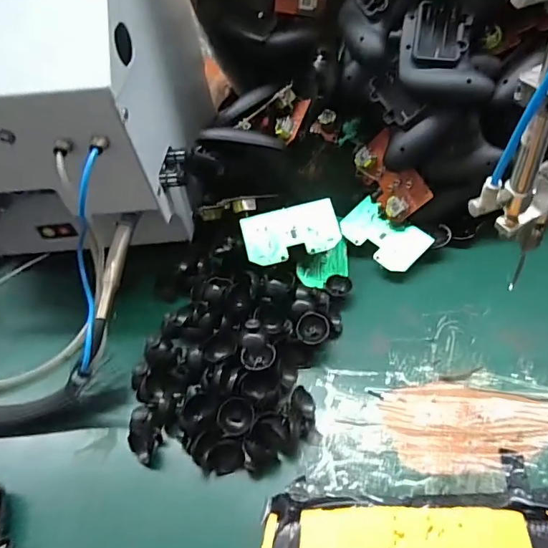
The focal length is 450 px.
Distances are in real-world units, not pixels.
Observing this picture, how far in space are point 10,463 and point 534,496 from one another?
0.40 meters

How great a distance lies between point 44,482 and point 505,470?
34.7cm

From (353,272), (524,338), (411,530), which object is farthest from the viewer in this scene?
(353,272)

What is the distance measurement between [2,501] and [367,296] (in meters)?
0.33

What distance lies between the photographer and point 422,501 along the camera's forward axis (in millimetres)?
317

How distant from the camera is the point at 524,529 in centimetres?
27.9

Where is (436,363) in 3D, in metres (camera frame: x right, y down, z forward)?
(0.145, 0.079, 0.384)

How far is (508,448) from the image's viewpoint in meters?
0.33

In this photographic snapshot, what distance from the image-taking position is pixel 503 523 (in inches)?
11.19

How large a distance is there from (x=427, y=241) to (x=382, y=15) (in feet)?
0.73

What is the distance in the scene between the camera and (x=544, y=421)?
338 mm

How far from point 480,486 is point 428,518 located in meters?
0.05

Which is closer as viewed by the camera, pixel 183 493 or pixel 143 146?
pixel 183 493

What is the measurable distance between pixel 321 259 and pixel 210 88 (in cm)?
35.9

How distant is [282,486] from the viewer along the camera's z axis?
34.4cm

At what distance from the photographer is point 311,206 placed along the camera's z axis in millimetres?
448

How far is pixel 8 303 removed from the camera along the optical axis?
52.8 cm

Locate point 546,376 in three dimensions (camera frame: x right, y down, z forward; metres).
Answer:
(0.234, 0.088, 0.361)

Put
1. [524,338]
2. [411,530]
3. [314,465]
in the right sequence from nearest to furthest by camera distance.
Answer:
[411,530] → [314,465] → [524,338]

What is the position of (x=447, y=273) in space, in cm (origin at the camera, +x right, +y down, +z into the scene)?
(17.7, -0.1, 43.6)

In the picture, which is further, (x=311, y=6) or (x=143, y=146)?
(x=311, y=6)

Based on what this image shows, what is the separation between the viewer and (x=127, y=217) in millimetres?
463

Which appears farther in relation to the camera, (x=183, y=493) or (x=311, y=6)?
(x=311, y=6)
